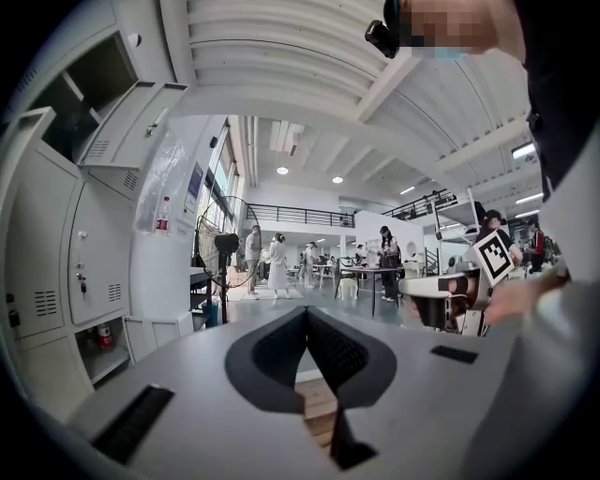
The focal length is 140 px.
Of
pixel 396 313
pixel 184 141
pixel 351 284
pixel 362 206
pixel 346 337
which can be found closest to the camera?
pixel 346 337

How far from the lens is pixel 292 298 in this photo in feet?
10.264

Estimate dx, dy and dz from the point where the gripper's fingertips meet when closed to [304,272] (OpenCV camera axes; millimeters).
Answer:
(51, 980, 4332)

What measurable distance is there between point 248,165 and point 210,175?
2998 millimetres

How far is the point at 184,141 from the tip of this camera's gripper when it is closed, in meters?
2.042

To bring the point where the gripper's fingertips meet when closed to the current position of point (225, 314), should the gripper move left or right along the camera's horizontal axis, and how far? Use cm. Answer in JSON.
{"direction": "left", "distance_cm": 68.2}

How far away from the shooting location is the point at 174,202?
47.66 inches

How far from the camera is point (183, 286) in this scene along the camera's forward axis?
0.770m

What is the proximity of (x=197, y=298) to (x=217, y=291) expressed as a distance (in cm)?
116.0

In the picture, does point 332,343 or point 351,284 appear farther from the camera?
point 351,284

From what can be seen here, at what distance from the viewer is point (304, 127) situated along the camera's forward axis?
3769mm

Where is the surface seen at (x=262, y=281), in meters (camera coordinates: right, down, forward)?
(-1.188, 1.261, 4.097)

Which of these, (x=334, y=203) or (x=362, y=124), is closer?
(x=362, y=124)

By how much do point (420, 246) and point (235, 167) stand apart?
7.453m

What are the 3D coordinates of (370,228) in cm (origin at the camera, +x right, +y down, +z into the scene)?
(288.2, -49.5, 562.8)

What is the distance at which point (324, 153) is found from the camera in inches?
188.47

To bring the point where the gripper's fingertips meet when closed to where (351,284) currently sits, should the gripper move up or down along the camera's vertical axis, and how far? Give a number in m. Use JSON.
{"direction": "down", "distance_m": 0.979}

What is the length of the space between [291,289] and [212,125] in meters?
4.109

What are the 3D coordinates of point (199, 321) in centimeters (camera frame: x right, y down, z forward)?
(-123.1, 97.1, 133.7)

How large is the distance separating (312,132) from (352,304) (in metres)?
5.038

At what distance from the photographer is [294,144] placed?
13.483ft

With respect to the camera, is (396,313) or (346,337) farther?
(396,313)

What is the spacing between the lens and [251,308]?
236.6cm

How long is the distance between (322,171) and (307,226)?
2.451 m

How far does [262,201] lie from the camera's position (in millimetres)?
5949

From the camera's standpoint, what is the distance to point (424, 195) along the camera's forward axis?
4.942 m

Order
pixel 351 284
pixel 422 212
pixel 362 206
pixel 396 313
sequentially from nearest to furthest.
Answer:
pixel 396 313 < pixel 351 284 < pixel 422 212 < pixel 362 206
